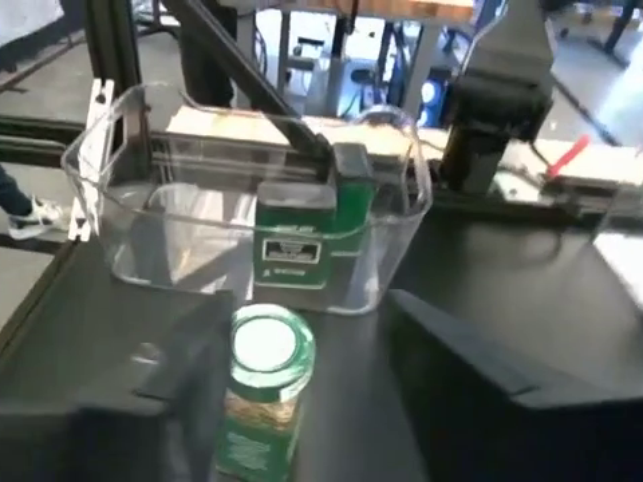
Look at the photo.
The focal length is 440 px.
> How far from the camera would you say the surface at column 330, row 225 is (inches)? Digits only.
12.5
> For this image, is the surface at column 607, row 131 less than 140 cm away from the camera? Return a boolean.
False
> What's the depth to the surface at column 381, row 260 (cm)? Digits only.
32.3
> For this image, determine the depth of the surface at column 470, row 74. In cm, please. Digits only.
39.2
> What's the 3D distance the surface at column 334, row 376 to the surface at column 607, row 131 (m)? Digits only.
3.032
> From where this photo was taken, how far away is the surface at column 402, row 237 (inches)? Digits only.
11.8
